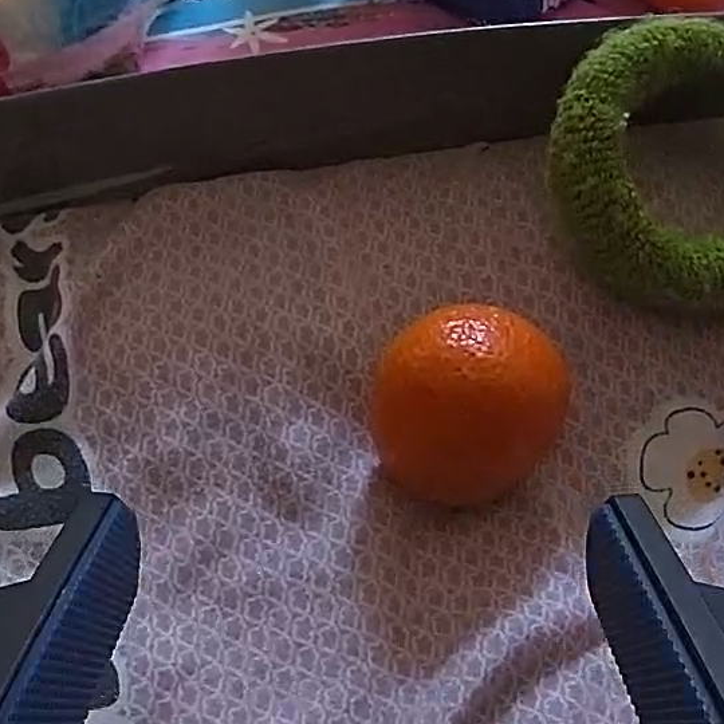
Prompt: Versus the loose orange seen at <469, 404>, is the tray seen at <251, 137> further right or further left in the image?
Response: left

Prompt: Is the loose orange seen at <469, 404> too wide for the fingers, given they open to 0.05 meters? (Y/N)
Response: N

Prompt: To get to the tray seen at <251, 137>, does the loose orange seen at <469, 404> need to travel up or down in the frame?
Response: up

